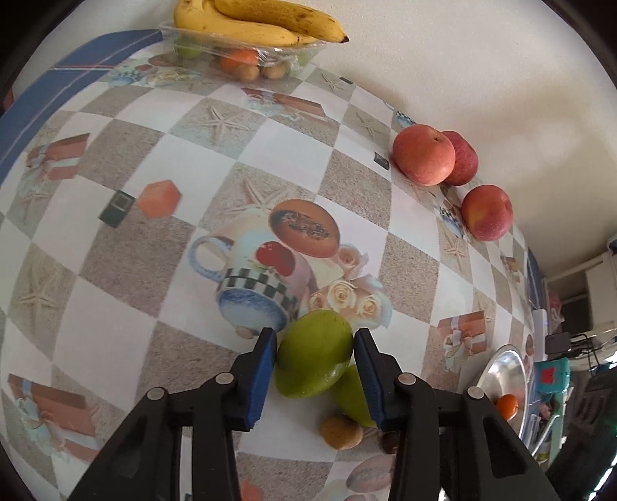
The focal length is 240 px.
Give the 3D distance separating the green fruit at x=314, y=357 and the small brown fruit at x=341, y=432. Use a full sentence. The distance from the green fruit at x=314, y=357 to the small brown fruit at x=341, y=432 is 6.1 centimeters.
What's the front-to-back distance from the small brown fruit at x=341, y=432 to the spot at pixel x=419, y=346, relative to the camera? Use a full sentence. The depth of the spot at pixel x=419, y=346 exceeds that of the small brown fruit at x=341, y=432 by 6.0 centimeters.
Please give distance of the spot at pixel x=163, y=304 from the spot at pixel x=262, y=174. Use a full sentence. The spot at pixel x=262, y=174 lies at a distance from the spot at pixel x=163, y=304 of about 11.2 centimeters.
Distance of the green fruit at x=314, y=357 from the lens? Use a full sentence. The green fruit at x=314, y=357 appears at a camera distance of 10.6 centimeters.
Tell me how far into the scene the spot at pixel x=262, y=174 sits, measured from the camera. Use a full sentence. The spot at pixel x=262, y=174 appears at a camera distance of 16.1 centimeters.
